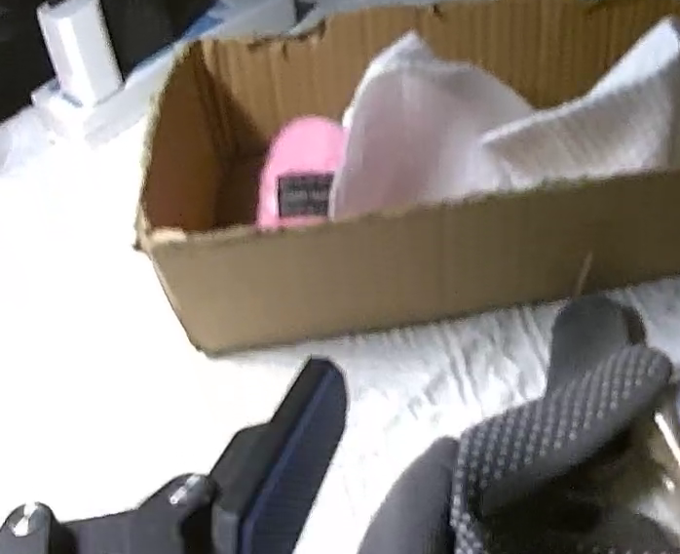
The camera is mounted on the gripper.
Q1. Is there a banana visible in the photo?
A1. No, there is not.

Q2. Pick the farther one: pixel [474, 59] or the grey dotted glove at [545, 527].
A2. pixel [474, 59]

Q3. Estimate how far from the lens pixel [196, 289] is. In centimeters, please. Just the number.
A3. 18.6

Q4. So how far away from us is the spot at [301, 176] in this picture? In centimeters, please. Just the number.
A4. 21.2

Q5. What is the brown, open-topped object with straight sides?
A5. It is a cardboard box.

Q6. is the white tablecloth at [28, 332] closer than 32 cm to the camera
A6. yep

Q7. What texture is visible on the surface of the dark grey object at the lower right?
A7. Raised dots

